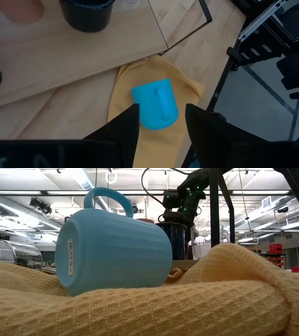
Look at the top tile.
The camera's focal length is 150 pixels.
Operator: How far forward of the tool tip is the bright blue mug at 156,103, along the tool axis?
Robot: 6.2 inches
